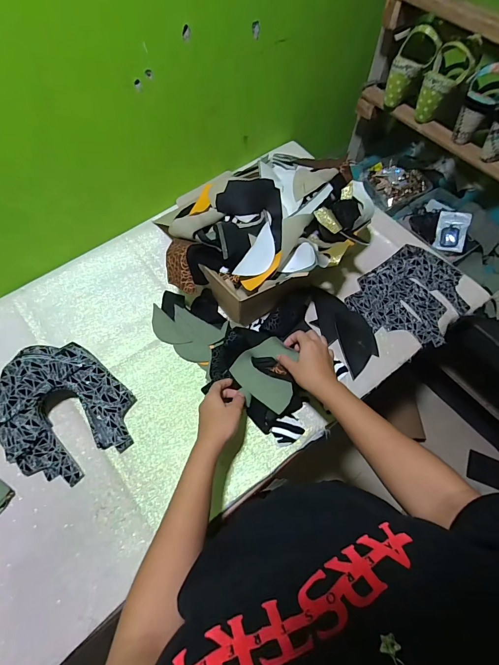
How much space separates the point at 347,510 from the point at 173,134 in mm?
710

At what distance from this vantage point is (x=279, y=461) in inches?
21.92

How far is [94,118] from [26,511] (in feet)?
2.131

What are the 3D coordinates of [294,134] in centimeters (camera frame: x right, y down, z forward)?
(11.8, -52.6, 88.7)

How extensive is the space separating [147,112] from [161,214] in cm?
21.9

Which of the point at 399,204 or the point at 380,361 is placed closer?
the point at 380,361

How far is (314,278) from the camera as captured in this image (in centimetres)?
71.5

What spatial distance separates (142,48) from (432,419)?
54.65 inches

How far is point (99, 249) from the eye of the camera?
28.87 inches

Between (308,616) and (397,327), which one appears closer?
(308,616)

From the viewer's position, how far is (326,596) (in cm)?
19.1

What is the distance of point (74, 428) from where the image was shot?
578 mm

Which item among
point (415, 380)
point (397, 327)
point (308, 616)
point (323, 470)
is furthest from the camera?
point (415, 380)

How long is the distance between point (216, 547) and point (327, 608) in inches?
8.42

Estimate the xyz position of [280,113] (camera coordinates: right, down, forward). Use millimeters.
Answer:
(77, -539, 825)

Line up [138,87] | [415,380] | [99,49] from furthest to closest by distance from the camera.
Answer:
[415,380], [138,87], [99,49]

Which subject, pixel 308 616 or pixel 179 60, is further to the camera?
pixel 179 60

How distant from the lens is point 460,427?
4.250 feet

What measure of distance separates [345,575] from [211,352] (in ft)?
1.529

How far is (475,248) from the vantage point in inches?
31.79

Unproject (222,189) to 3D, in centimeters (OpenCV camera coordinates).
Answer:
(-5.1, -27.0, 63.0)

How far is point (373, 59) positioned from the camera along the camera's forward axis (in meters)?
0.803

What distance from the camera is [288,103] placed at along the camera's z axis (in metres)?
0.819
